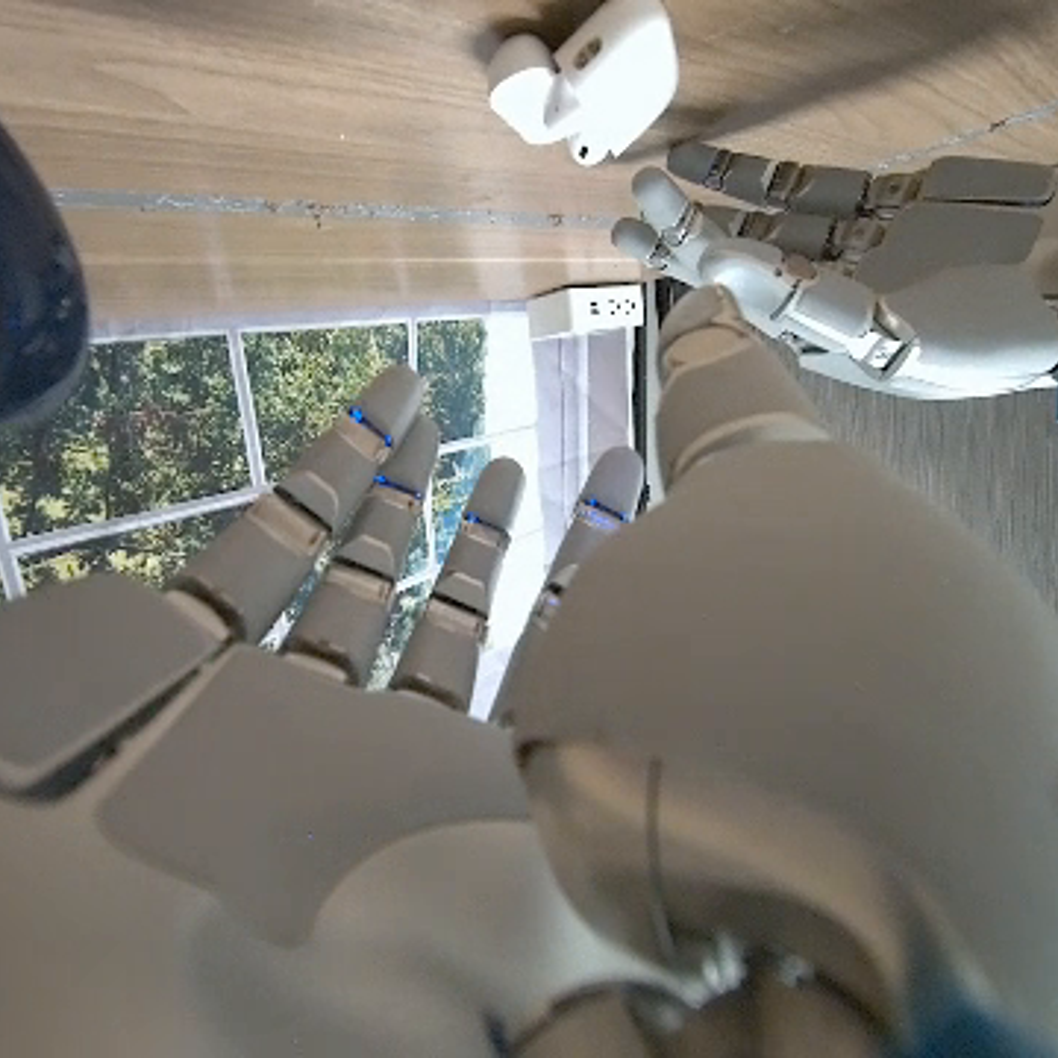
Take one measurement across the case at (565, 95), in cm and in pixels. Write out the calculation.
Real span ≈ 5.6 cm
Edges: (503, 119), (676, 54)
Apparent span = sqrt((676 - 503)^2 + (119 - 54)^2) = 185 px
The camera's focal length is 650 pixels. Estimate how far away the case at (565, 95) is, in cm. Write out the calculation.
Distance from the camera = focal length * real span / apparent span = 650 * 5.6 / 185 = 19.7 cm
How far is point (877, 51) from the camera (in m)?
0.26
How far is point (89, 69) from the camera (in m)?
0.18
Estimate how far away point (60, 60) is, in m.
0.18
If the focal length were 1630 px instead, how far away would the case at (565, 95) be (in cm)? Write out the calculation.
Distance from the camera = focal length * real span / apparent span = 1630 * 5.6 / 185 = 49.3 cm
